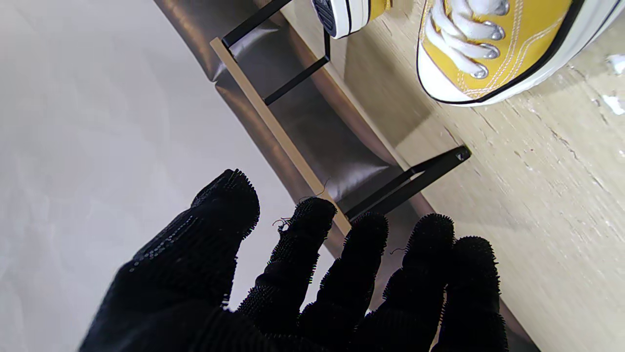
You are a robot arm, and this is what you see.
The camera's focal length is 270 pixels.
(1) Checking: how far is the point at x=410, y=30 from my camera right now?
A: 133.3 centimeters
B: 43.9 centimeters
C: 25.2 centimeters
D: 76.5 centimeters
Solution: C
(2) Checking: how far is the point at x=215, y=192 from my camera right now?
A: 4.1 centimeters
B: 8.3 centimeters
Solution: B
(3) Checking: how far is the point at x=172, y=80 from my camera right now?
A: 99.1 centimeters
B: 60.6 centimeters
Solution: B
(4) Checking: how far is the point at x=549, y=99 from my camera right now?
A: 16.9 centimeters
B: 8.2 centimeters
Solution: A
(5) Checking: how far is the point at x=284, y=139 from my camera right now?
A: 65.7 centimeters
B: 31.7 centimeters
C: 136.2 centimeters
D: 15.3 centimeters
Solution: B
(6) Checking: how far is the point at x=511, y=292 from my camera right now?
A: 11.0 centimeters
B: 40.1 centimeters
C: 21.0 centimeters
Solution: B
(7) What's the camera's distance to the point at x=545, y=272?
A: 18.0 centimeters
B: 46.7 centimeters
C: 29.0 centimeters
D: 11.1 centimeters
Solution: C
